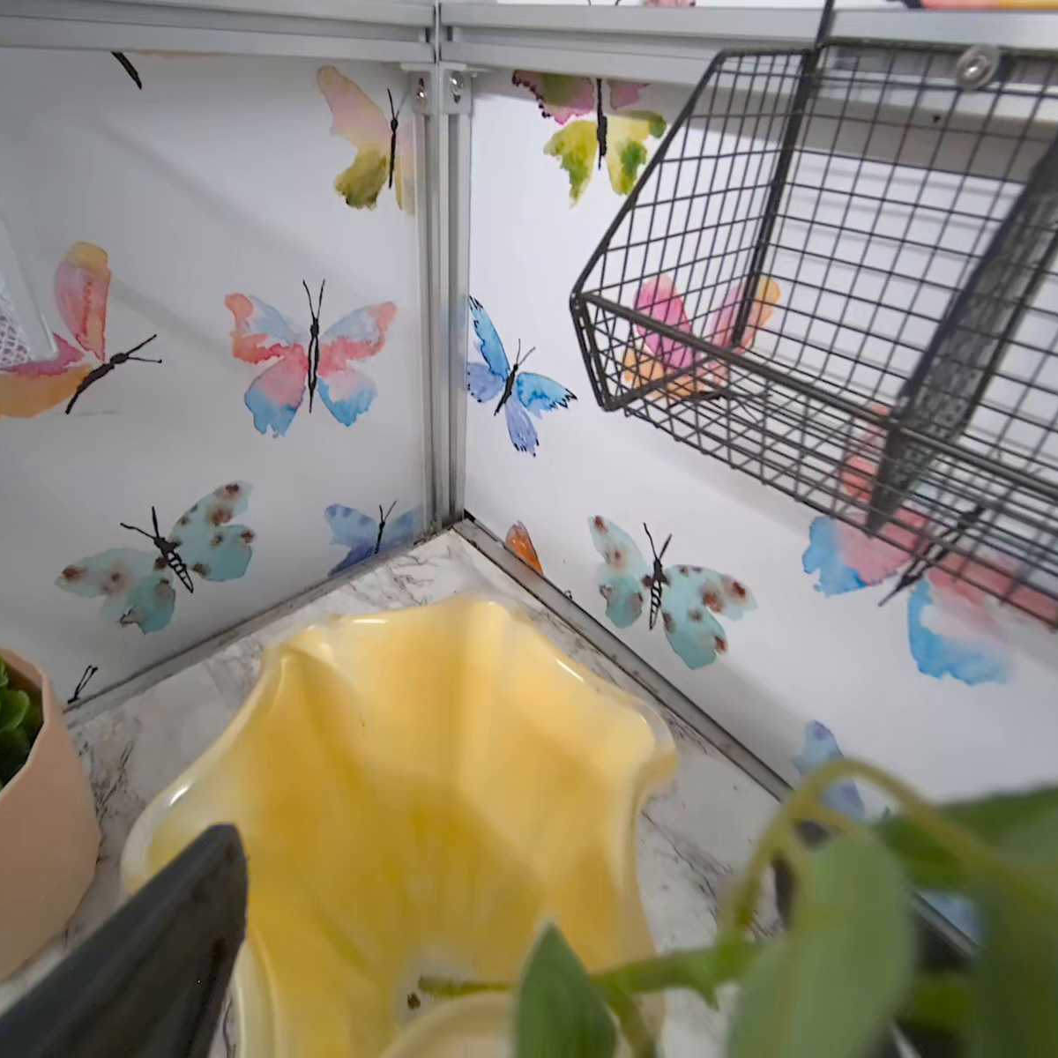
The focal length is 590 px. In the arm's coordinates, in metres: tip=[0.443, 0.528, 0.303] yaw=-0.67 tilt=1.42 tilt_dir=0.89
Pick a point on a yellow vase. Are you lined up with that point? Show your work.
Yellow vase: pixel (429, 773)
Going straight down, the gripper lands at: (483, 1009)
Gap right in the picture ≈ -0.021 m
Gap up in the picture ≈ 0.086 m
Picture right, in the arm's axes = (cos(yaw), sin(yaw)) = (cos(-0.67), sin(-0.67)) = (0.784, -0.621)
Picture up, in the arm's axes = (-sin(yaw), cos(yaw)) = (0.621, 0.784)
Move = gap right × picture right + gap up × picture up = -0.021 × (0.784, -0.621) + 0.086 × (0.621, 0.784) = (0.037, 0.080) m
New position = tip + move = (0.443, 0.528) + (0.037, 0.080) = (0.480, 0.608) m
Length of the move = √(0.037² + 0.080²) = 0.088 m
Lined up (within 0.02 m)? 0.088 ≥ 0.02, so no
